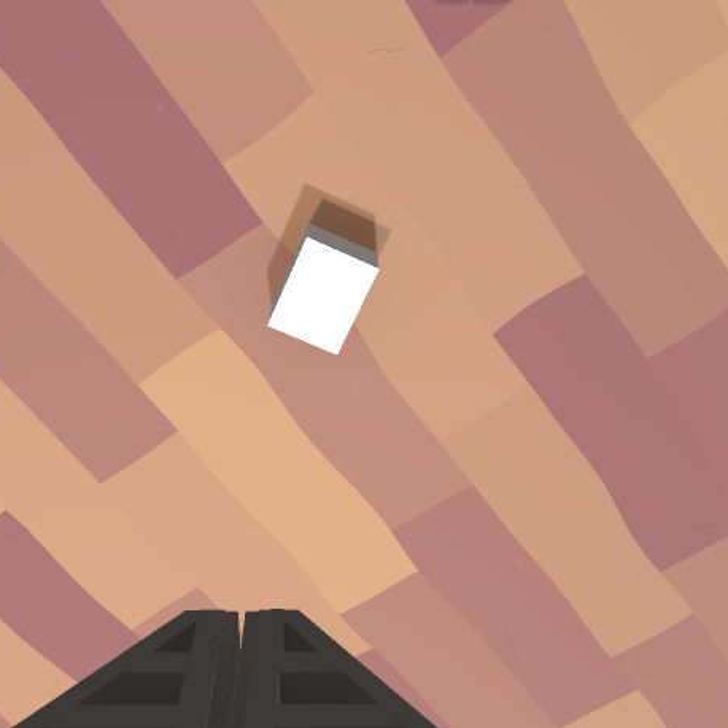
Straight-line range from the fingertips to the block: 13 centimetres.
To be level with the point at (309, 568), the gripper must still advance 15 centimetres.
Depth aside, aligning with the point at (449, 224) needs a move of 4 centimetres right and 1 centimetre up.
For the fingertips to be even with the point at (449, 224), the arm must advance 15 centimetres.
